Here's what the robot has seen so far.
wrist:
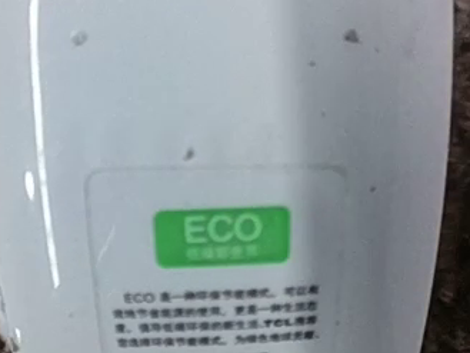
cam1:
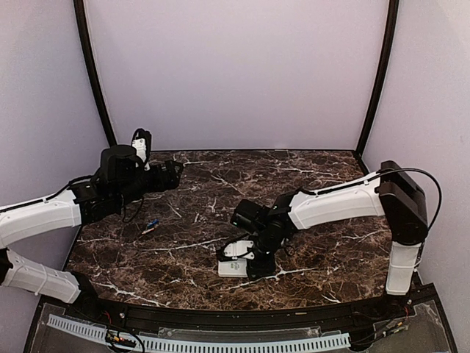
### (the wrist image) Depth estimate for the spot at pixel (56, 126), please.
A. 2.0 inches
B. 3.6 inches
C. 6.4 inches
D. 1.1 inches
A.

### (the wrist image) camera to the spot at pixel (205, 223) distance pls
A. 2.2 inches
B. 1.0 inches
A.

